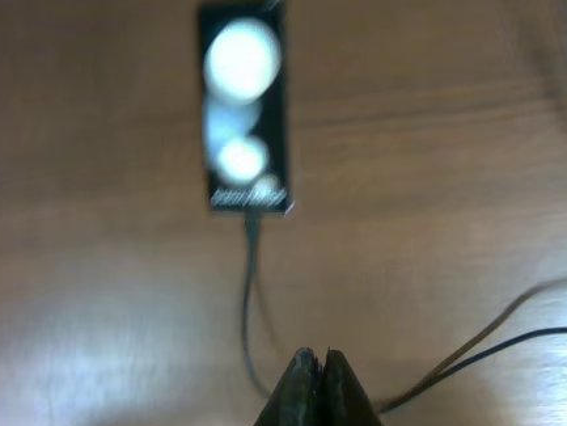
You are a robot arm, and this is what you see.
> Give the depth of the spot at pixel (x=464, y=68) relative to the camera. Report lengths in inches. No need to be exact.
Its depth is about 12 in.
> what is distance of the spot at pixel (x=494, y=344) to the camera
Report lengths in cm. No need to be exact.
It's about 32 cm away.
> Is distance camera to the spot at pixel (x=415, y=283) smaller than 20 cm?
No
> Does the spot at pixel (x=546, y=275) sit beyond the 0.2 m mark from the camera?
Yes
